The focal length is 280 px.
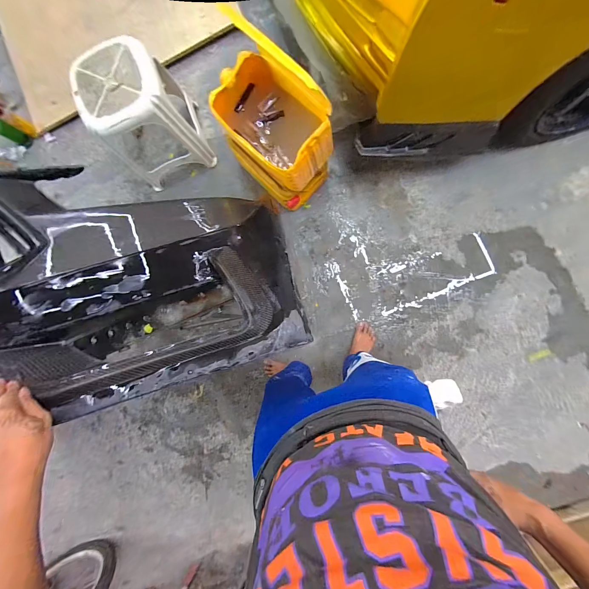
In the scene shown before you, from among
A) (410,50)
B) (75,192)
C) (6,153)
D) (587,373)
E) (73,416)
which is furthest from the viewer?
(6,153)

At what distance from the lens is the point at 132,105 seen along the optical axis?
3.299ft

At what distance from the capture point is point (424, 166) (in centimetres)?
127.0

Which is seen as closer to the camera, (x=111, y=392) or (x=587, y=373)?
(x=111, y=392)

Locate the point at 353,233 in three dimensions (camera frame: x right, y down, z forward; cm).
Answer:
(27.6, -28.8, 132.7)

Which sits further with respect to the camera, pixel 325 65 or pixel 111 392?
pixel 325 65

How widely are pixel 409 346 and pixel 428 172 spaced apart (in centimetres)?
78.8

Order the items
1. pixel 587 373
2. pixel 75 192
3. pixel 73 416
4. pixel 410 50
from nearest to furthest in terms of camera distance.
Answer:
pixel 73 416
pixel 410 50
pixel 587 373
pixel 75 192

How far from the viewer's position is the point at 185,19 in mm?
1438

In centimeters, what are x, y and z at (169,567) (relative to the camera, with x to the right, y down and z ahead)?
(-64.9, 141.3, 146.8)

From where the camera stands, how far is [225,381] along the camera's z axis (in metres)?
1.42

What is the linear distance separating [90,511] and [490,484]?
1947 millimetres

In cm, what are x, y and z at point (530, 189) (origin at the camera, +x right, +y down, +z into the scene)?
(104.3, -46.3, 125.1)

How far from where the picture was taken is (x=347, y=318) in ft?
4.38

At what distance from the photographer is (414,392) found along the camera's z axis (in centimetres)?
53.4

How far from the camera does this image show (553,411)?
3.982 feet

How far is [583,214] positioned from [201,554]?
2382 millimetres

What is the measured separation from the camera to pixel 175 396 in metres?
1.46

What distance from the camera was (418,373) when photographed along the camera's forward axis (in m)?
1.29

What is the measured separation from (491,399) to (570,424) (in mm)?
311

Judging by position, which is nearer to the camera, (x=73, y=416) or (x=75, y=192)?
(x=73, y=416)

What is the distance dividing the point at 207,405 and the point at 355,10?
1626mm

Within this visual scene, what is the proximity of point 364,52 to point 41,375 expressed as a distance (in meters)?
1.14
